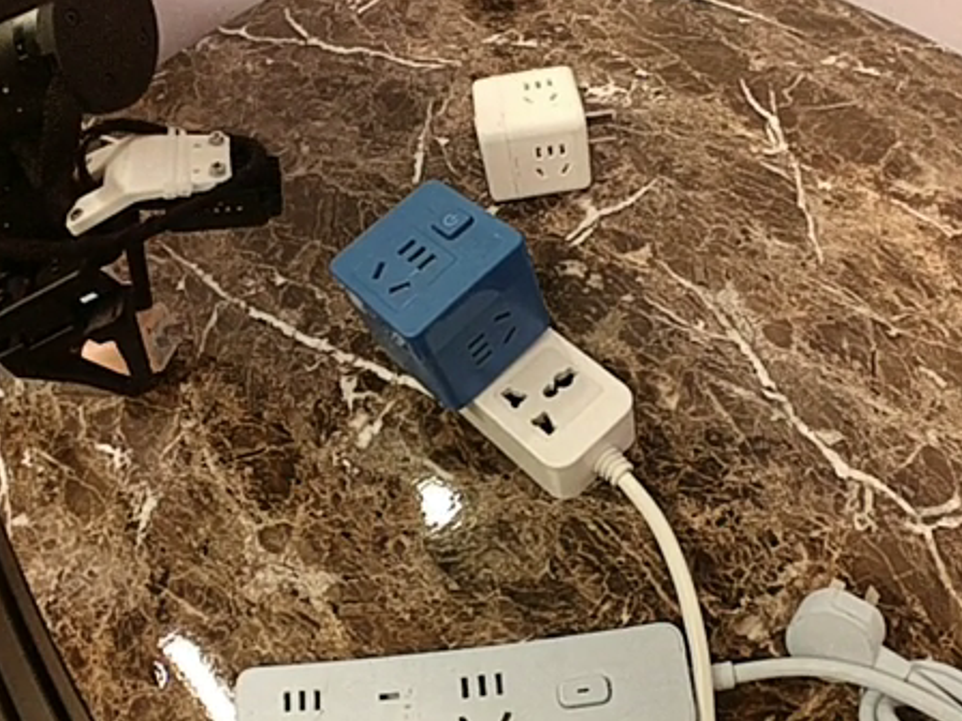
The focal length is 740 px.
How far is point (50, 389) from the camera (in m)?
0.391
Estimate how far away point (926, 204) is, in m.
0.374
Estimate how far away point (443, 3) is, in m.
0.546
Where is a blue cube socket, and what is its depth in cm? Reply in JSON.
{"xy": [441, 284], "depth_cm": 26.5}
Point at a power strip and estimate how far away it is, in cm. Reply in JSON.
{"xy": [550, 698], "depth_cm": 24.8}
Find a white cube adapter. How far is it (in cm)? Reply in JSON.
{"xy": [531, 114], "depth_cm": 36.1}
